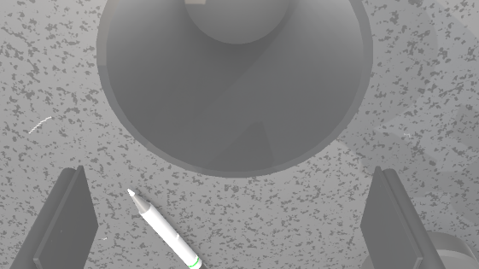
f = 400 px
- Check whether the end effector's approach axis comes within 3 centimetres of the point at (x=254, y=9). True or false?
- true
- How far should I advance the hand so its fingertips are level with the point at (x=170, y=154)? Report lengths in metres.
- 0.040 metres
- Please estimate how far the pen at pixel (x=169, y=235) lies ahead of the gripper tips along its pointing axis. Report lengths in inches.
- 4.9 inches
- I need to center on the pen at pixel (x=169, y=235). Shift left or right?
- left
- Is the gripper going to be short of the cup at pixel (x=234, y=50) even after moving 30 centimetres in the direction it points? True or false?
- false
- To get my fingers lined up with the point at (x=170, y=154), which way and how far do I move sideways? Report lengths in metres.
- left 0.022 metres
